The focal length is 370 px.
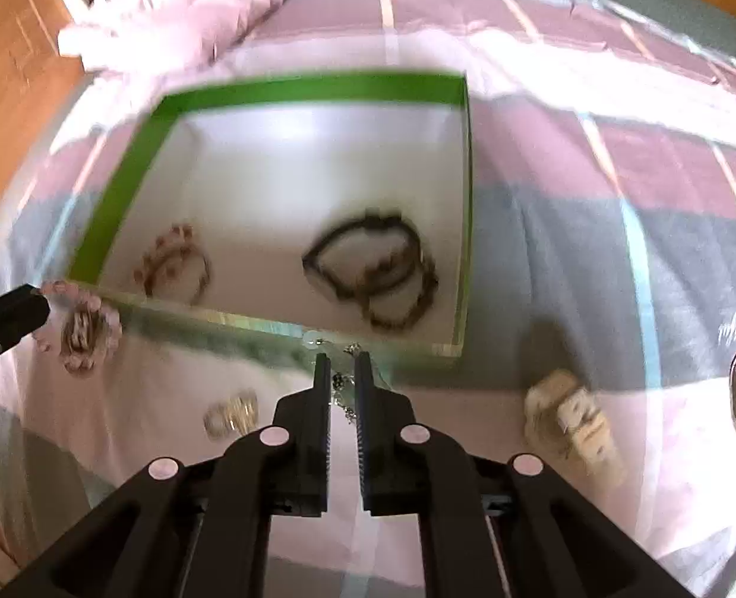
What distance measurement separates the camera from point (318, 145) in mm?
307

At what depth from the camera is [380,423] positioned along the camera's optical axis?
83mm

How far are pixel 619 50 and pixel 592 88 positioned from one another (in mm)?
154

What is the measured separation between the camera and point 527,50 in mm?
342

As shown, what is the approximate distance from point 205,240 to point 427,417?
0.221 m

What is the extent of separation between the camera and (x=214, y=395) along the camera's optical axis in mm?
235

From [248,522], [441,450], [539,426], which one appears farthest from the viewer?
[539,426]

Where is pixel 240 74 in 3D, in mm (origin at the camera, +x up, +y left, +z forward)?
(283, 159, 379)

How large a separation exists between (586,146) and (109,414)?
48.2 centimetres

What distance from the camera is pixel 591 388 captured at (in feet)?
0.678

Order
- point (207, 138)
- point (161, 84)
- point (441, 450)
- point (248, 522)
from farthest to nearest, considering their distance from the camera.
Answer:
point (161, 84)
point (207, 138)
point (441, 450)
point (248, 522)

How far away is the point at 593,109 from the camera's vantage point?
295 millimetres

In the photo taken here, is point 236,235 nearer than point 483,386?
No

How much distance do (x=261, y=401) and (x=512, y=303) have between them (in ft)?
0.594

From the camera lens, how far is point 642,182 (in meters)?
0.257

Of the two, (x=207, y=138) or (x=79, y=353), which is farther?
(x=207, y=138)

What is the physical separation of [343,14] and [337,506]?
1.913ft

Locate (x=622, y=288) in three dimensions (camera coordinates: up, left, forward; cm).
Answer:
(0.4, -19.3, 22.8)

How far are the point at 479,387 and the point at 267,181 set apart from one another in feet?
0.778

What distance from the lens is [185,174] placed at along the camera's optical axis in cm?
31.6

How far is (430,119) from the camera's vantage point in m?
0.273

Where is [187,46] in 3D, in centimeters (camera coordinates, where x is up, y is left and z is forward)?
(33.6, 23.9, 35.8)

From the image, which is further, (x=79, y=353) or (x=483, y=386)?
(x=79, y=353)
